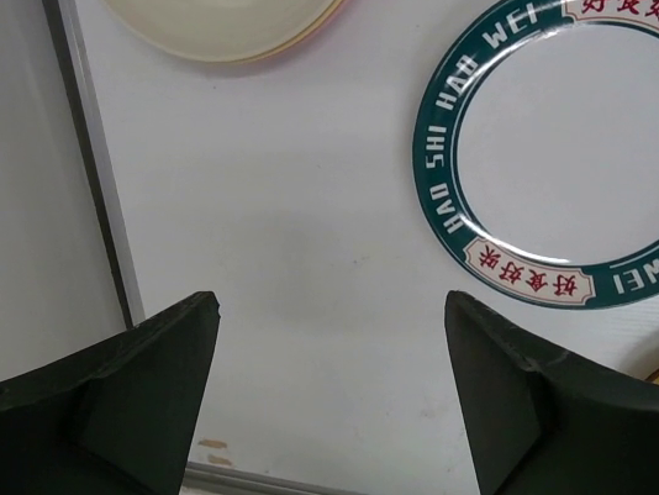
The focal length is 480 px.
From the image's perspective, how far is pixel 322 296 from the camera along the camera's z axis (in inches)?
14.12

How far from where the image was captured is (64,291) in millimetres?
452

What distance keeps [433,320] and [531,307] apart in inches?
2.55

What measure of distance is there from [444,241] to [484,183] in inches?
1.66

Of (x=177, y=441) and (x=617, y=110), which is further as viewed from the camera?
(x=617, y=110)

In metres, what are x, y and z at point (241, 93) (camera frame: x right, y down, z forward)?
(-0.060, -0.105, 0.331)

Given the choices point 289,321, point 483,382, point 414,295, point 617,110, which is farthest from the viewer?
point 289,321

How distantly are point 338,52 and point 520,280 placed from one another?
0.587ft

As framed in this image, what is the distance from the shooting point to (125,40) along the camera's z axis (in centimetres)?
35.0

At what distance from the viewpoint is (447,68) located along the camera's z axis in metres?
0.26

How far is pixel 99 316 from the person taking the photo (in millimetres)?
488

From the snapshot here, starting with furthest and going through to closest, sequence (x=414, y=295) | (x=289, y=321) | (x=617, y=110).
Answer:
1. (x=289, y=321)
2. (x=414, y=295)
3. (x=617, y=110)

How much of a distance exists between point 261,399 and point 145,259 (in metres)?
0.15

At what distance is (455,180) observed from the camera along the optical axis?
288 millimetres

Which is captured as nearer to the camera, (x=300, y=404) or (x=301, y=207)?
(x=301, y=207)

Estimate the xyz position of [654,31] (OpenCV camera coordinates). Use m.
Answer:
(0.163, -0.109, 0.234)

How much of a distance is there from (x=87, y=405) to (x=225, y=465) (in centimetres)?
42.1

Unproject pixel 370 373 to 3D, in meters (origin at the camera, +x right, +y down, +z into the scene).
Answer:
(0.031, 0.095, 0.365)

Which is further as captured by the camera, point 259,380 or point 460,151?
point 259,380

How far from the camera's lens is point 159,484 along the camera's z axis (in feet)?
0.35

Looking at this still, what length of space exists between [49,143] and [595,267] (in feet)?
1.47

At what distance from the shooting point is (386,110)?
0.30 meters

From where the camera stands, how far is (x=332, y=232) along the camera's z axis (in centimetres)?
33.9
